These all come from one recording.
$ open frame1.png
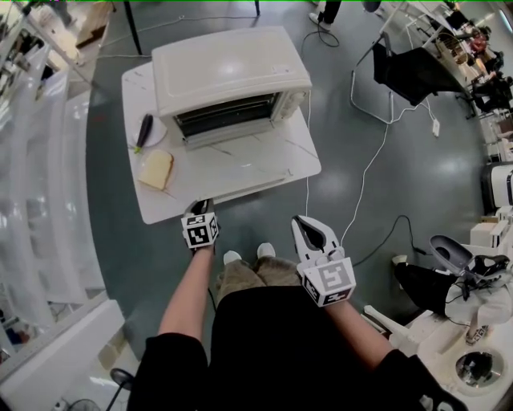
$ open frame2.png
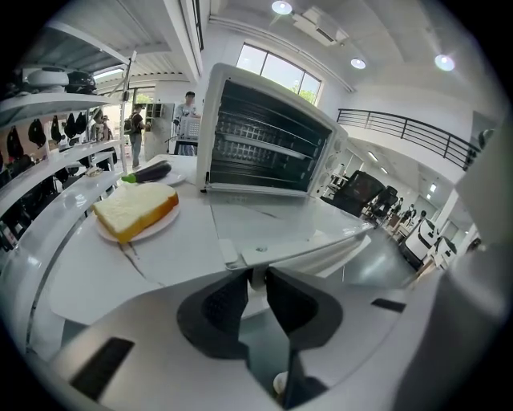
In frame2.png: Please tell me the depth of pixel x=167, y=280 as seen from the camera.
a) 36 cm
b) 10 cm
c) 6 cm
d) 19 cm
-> b
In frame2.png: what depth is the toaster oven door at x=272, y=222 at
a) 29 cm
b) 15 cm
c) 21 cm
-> c
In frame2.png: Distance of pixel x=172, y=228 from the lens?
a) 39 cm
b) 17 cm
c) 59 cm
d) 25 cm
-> b
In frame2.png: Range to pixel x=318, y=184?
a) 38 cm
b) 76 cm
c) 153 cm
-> a
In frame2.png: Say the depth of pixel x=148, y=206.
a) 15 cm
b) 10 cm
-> a
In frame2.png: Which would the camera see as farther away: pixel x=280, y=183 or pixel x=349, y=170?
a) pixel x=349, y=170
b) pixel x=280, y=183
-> a
